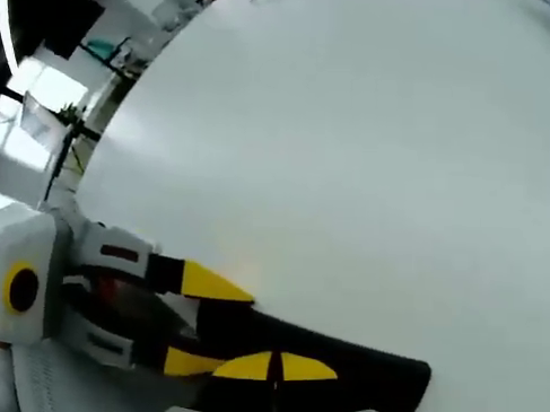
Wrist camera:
far object the remote at (363, 373) vs point (162, 234): point (162, 234)
point (351, 297)-to-point (278, 101) depth gap (cm): 10.7
point (359, 163) depth value (cm): 15.3
Euclidean distance the remote at (363, 373) to point (357, 141) (cm): 14.7
distance from camera to point (215, 260) (cm): 16.8
estimated 3D distance, point (278, 101) to point (359, 163) (cm): 11.6
